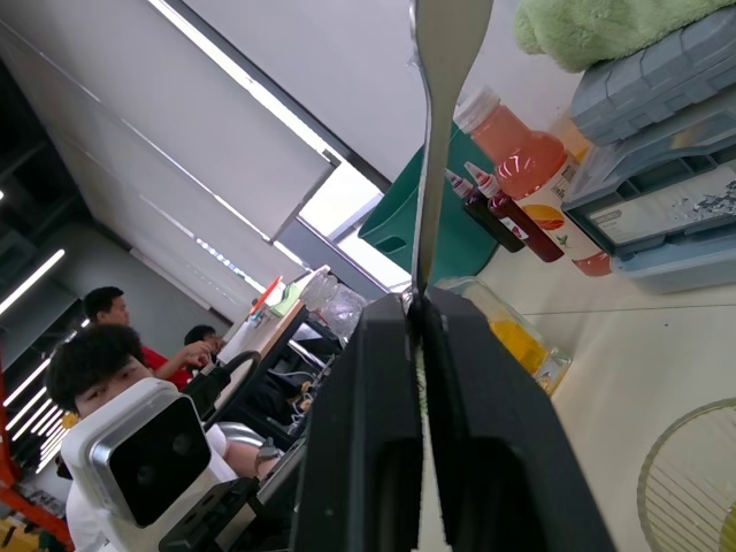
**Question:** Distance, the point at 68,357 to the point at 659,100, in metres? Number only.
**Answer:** 1.067

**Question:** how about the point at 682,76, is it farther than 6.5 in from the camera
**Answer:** yes

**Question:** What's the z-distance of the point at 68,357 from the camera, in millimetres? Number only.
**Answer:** 923

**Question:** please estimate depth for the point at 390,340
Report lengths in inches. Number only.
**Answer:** 2.9

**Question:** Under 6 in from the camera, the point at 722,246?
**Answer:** no

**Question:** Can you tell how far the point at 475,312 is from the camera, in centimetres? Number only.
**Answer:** 8.1

